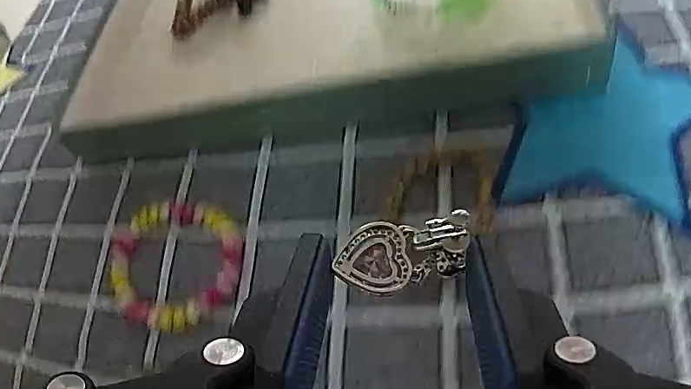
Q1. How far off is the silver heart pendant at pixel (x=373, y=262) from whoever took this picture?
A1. ~129 millimetres

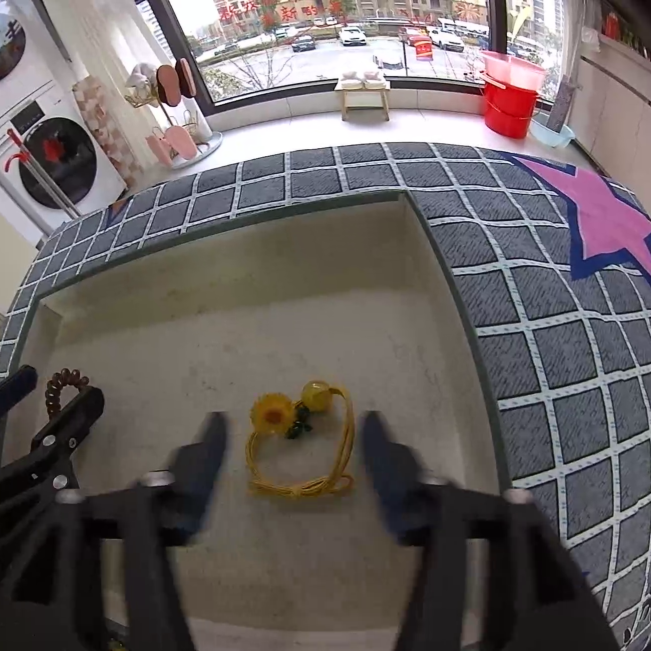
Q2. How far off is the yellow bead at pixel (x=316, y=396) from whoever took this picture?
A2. ~127 millimetres

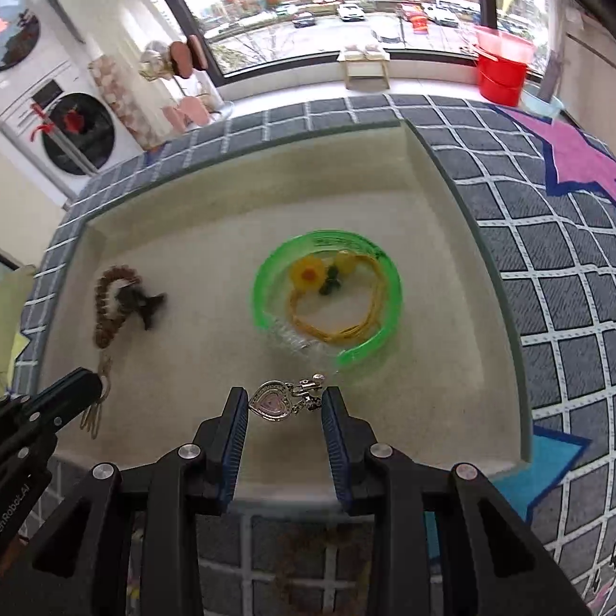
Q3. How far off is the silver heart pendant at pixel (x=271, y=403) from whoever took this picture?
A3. ~128 millimetres

